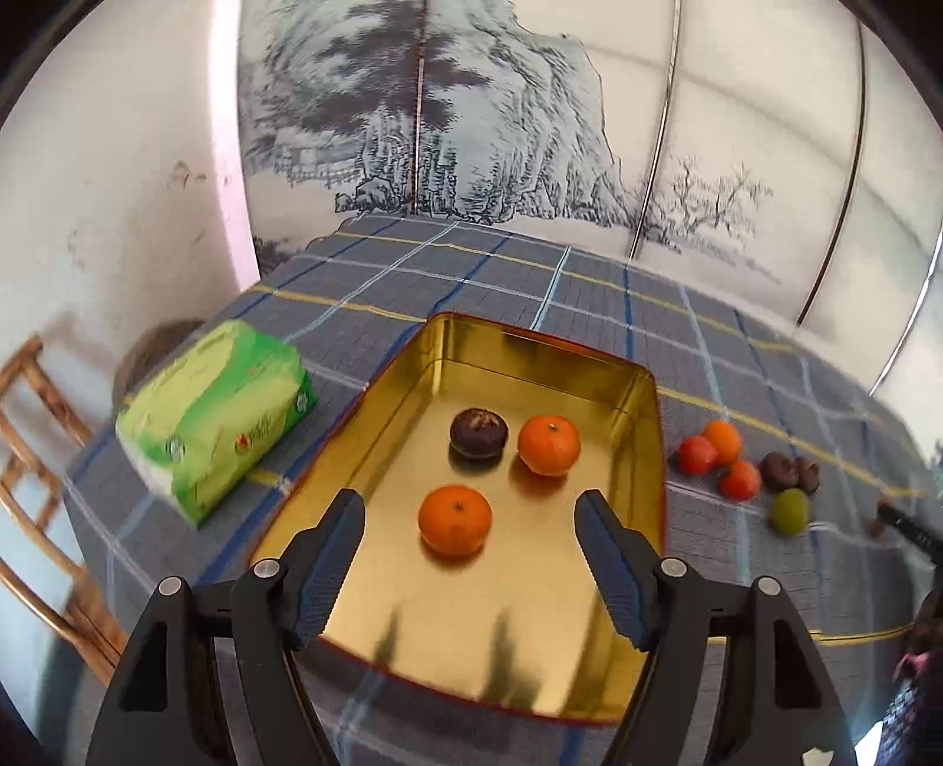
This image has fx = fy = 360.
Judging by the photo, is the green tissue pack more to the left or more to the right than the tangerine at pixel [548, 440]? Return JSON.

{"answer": "left"}

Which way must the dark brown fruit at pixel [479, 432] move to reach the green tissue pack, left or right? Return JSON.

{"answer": "left"}

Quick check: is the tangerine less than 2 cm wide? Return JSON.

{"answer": false}

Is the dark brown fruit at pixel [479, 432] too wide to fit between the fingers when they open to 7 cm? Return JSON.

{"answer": false}

